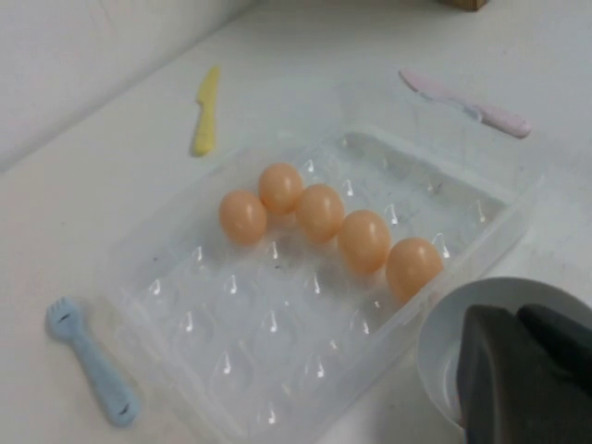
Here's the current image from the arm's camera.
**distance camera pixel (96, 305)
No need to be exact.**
Approx. 54 cm

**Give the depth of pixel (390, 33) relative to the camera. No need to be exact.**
Approx. 74 cm

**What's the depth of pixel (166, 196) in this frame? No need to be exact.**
Approx. 62 cm

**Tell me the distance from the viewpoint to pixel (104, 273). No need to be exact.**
Approx. 56 cm

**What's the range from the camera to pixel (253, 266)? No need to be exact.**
Approx. 51 cm

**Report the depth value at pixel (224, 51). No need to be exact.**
Approx. 82 cm

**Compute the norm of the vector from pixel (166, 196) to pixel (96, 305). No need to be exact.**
Approx. 15 cm

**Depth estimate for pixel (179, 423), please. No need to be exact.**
Approx. 44 cm

